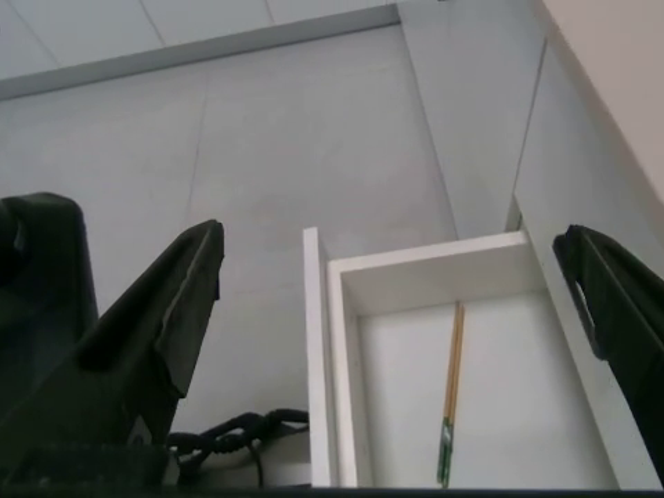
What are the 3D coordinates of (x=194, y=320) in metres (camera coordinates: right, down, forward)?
(-0.032, 0.017, 0.108)

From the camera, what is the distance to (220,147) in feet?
4.959

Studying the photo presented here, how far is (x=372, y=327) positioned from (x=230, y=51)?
55.46 inches

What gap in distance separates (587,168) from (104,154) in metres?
1.692

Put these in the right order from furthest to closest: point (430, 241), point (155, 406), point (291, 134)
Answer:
1. point (291, 134)
2. point (430, 241)
3. point (155, 406)

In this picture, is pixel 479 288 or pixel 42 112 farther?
pixel 42 112

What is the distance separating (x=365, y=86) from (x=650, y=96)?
51.56 inches

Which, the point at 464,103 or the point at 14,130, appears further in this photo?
the point at 14,130

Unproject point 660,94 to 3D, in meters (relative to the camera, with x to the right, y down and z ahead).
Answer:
(0.187, -0.088, 0.243)

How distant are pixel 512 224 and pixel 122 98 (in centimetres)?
168.5

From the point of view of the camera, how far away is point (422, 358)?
24.26 inches

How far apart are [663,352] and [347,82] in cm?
153.5

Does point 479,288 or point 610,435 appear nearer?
point 610,435

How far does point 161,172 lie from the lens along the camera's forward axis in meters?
1.526

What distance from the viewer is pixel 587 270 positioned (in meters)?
0.110

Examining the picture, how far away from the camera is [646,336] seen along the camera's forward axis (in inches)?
3.45

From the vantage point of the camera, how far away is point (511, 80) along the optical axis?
46.0cm

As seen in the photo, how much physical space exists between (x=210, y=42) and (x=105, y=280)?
92.5 centimetres

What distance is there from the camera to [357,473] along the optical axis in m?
0.440

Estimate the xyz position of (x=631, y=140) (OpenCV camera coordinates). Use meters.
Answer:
(0.160, -0.058, 0.230)

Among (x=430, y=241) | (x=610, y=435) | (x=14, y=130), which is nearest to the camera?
(x=610, y=435)

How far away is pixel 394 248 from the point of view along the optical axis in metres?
1.124

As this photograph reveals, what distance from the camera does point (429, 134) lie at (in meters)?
1.287
